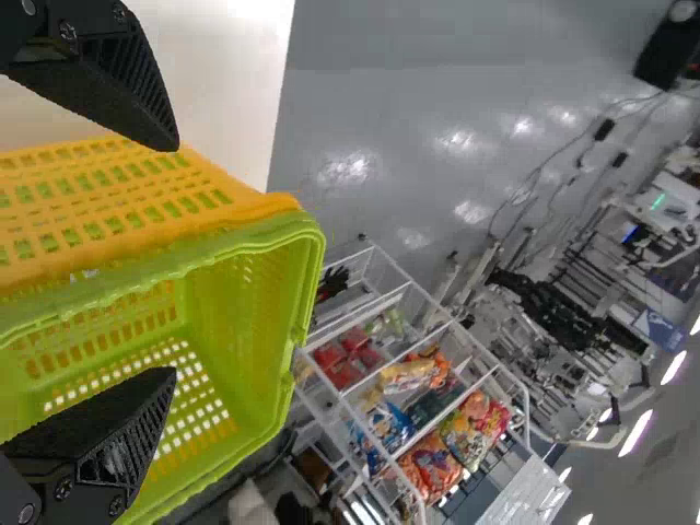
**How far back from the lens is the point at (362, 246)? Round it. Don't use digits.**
Two hundred thirty-three centimetres

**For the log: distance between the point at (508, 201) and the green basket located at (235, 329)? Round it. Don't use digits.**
Three hundred thirty-eight centimetres

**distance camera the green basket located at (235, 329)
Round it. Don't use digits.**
Forty-seven centimetres

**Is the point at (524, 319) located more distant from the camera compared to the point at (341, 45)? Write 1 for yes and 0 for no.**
1

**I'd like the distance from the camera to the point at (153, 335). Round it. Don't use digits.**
Fifty-four centimetres

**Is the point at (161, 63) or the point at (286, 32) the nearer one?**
The point at (161, 63)

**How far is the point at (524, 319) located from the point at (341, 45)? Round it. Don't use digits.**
Two hundred ninety-four centimetres

